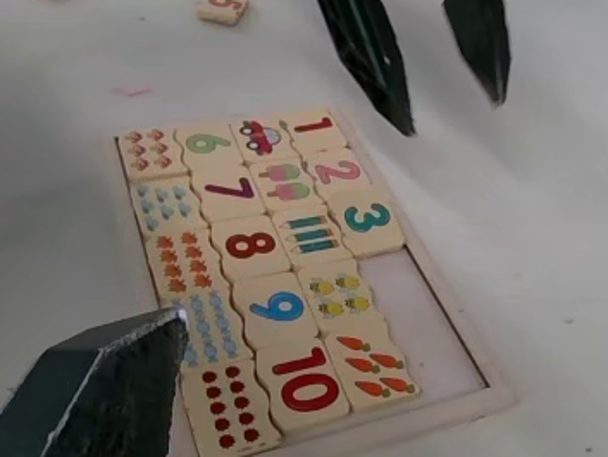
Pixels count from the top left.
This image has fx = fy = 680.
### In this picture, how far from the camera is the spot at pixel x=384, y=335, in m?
0.265 metres.

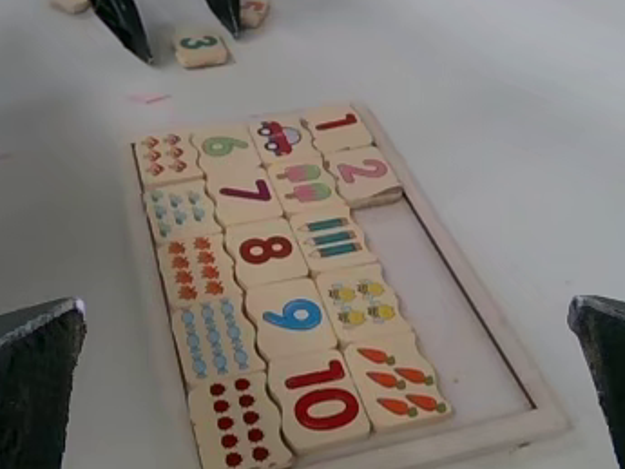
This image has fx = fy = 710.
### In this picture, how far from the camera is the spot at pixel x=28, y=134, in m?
0.345 metres.

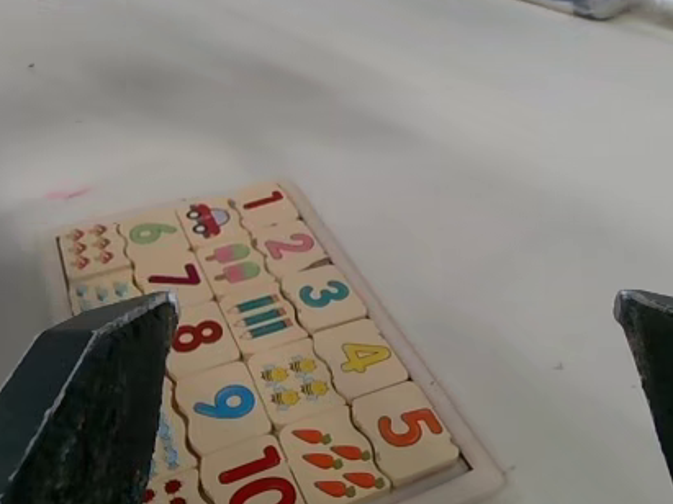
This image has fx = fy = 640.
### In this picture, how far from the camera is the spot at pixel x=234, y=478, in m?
0.208 metres.

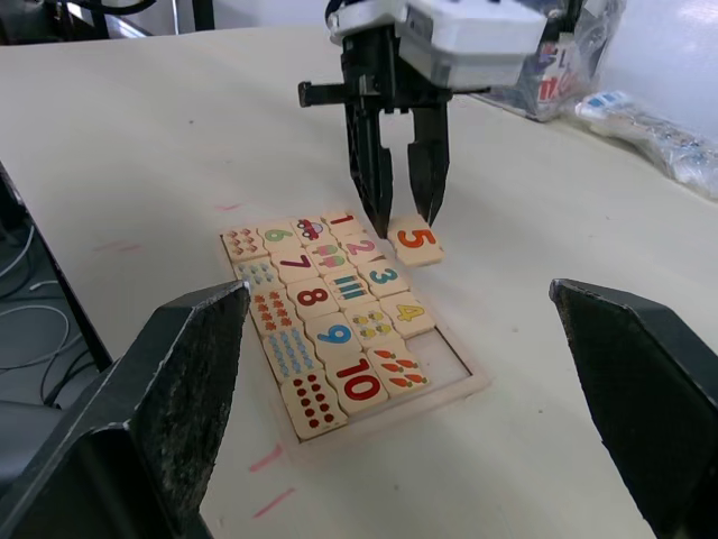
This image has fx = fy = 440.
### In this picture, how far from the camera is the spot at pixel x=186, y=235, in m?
0.344 metres.

